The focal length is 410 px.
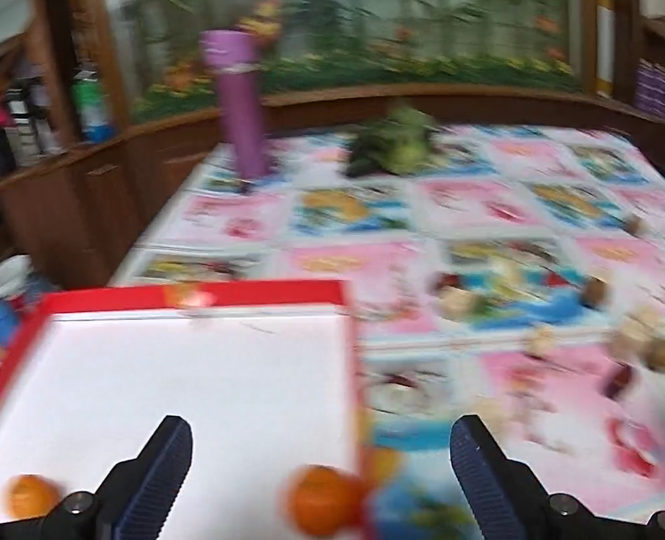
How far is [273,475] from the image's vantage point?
186 mm

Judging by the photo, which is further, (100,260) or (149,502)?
(100,260)

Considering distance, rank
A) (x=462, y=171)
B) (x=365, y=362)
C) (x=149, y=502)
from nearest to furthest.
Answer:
(x=149, y=502), (x=365, y=362), (x=462, y=171)

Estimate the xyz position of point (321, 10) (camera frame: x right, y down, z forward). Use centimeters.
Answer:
(-3.0, -89.9, 118.3)

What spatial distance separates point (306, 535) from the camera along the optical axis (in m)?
0.154

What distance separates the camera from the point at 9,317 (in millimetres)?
1210

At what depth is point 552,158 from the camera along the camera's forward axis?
55.9cm

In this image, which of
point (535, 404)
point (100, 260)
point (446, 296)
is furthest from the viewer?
point (100, 260)

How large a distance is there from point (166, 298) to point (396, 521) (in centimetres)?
22.8

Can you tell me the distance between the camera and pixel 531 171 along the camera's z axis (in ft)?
1.727

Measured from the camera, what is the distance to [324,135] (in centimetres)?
70.8

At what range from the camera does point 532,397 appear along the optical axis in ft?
0.712

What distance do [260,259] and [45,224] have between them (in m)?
1.400

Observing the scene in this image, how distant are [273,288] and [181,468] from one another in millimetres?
202

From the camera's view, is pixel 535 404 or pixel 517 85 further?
pixel 517 85

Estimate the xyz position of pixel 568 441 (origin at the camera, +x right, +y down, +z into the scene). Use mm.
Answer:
(136, 93, 187)

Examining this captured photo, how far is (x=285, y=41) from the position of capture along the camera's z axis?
1246mm

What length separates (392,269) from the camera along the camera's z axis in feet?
1.130

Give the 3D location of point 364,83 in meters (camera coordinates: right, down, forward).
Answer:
(0.115, -0.659, 1.312)

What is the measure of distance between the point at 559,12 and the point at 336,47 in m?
0.899

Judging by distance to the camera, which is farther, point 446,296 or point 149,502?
point 446,296

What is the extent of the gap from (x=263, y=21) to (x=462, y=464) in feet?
4.679

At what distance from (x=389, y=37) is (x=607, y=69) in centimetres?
96.0
